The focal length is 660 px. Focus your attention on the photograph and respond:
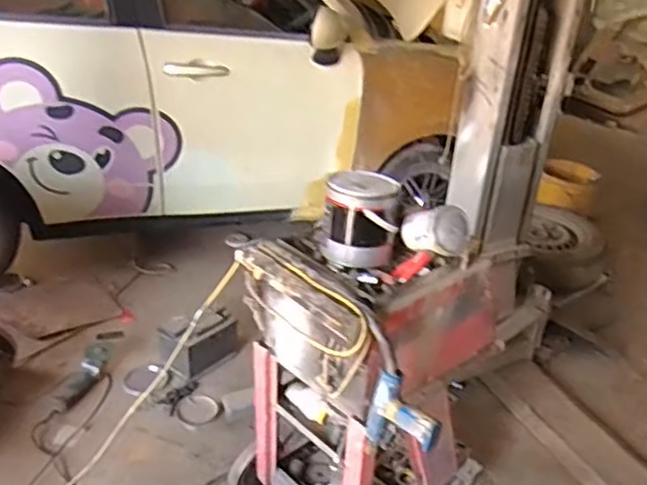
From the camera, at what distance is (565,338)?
2.594 metres

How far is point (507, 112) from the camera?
2.129 meters

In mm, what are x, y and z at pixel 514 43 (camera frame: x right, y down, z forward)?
(588, -612, 2018)

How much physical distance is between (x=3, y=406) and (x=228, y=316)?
77.3cm

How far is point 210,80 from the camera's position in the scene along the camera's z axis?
8.570ft

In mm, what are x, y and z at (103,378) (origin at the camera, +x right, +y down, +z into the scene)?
(-753, 470, 2312)

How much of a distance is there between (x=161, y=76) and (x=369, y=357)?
1.668m

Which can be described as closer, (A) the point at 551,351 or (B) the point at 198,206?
(A) the point at 551,351

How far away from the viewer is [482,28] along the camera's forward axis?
2076 millimetres

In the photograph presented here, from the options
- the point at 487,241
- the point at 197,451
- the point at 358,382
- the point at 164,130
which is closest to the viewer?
the point at 358,382

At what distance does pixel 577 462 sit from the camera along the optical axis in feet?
6.838

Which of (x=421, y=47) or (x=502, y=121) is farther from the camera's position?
(x=421, y=47)

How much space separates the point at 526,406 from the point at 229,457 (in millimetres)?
1022

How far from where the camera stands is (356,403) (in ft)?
4.454

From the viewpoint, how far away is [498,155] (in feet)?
7.221

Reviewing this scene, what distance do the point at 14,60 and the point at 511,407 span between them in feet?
6.832

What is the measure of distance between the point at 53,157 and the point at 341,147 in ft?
3.734

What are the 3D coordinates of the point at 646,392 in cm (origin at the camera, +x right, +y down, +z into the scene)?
(121.3, 56.4, 238.8)

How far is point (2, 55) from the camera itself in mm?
2326

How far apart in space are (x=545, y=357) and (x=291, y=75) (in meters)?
1.512

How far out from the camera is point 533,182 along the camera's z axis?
2333 millimetres

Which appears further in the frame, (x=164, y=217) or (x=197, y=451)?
(x=164, y=217)

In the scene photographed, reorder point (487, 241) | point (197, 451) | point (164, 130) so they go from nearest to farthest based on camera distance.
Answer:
point (197, 451)
point (487, 241)
point (164, 130)
